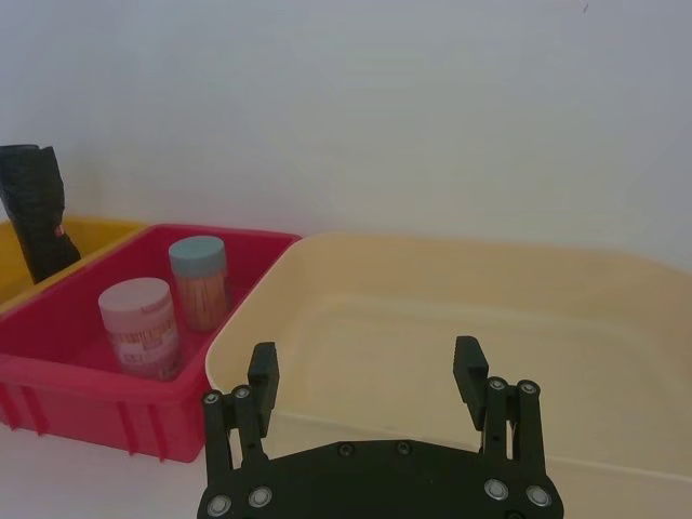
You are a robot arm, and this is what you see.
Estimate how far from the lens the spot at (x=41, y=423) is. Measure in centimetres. Around 29.4cm
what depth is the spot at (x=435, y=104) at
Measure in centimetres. Around 38.6cm
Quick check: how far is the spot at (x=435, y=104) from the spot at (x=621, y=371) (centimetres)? Around 28.5cm
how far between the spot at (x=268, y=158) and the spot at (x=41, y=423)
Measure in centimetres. Around 29.4cm
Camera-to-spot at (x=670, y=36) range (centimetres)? Around 33.0cm
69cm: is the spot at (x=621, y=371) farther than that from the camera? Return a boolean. False
